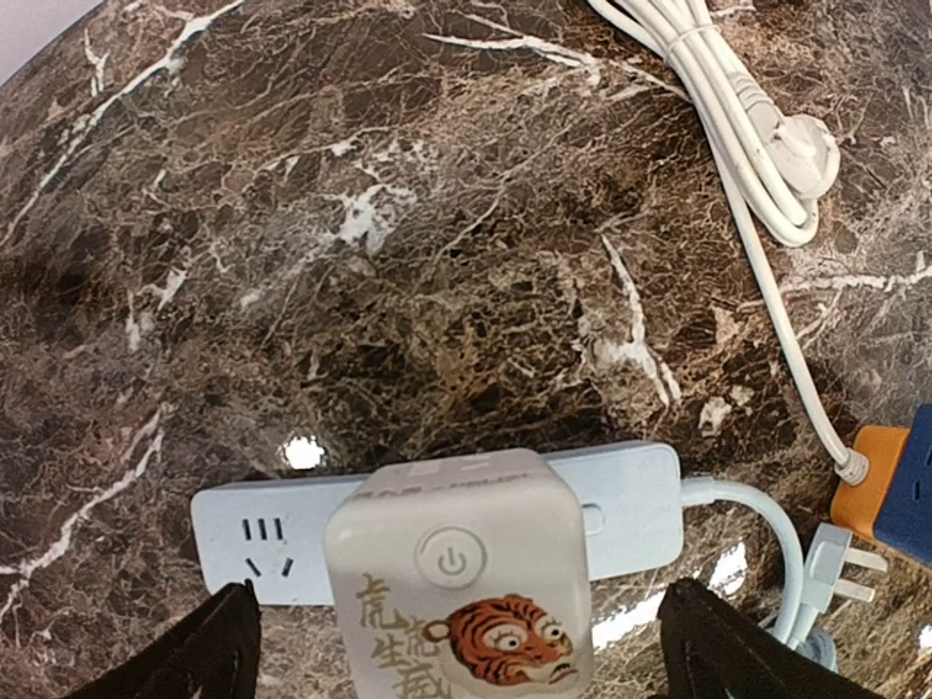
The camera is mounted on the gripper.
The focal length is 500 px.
L/R of the white power strip located at (257, 530) w.r.t. gripper:
left
the white power strip located at (257, 530) forward distance from tips along the gripper's pointing direction (inches):
2
EE vertical move in image to aim at the tiger charger located at (455, 554):
up
